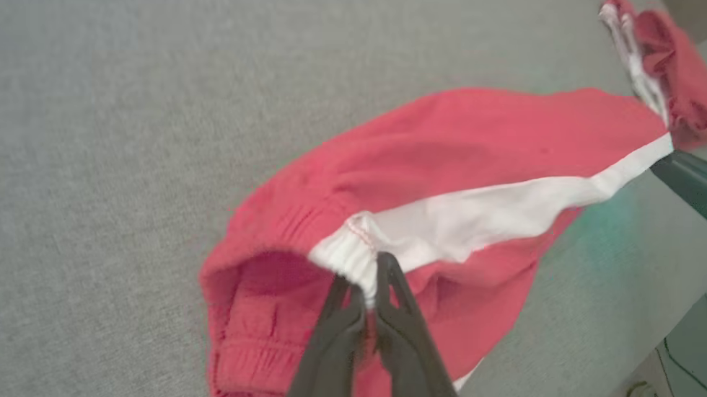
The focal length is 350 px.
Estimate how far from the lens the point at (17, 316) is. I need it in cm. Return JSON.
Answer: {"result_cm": 14}
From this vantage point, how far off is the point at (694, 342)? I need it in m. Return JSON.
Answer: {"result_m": 0.75}
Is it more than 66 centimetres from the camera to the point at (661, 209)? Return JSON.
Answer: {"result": false}
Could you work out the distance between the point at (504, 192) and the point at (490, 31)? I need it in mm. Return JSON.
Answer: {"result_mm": 196}
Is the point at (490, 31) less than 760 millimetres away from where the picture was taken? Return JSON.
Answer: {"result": true}
